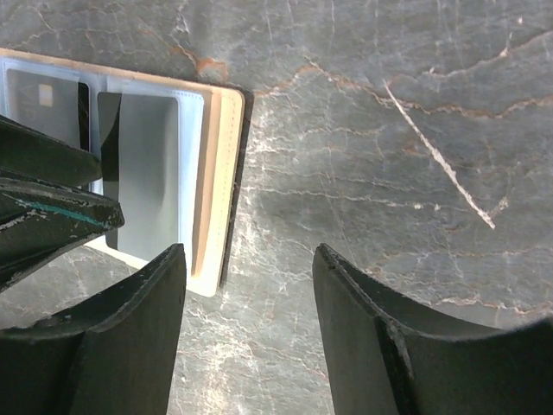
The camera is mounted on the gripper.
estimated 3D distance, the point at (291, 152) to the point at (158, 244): 8.7 cm
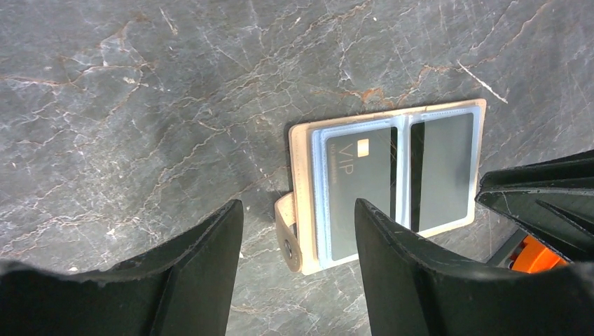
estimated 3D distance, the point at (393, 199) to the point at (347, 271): 6.4 cm
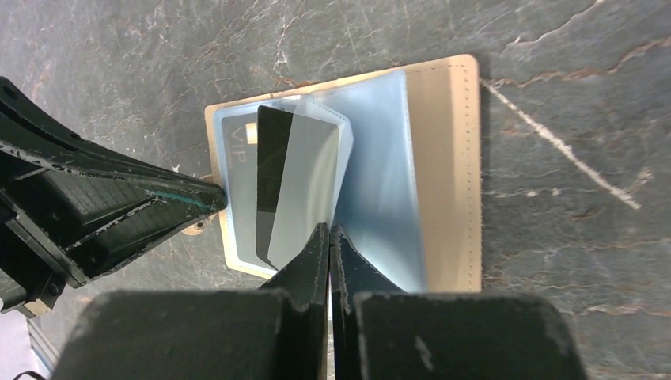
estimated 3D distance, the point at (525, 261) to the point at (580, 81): 6.2 cm
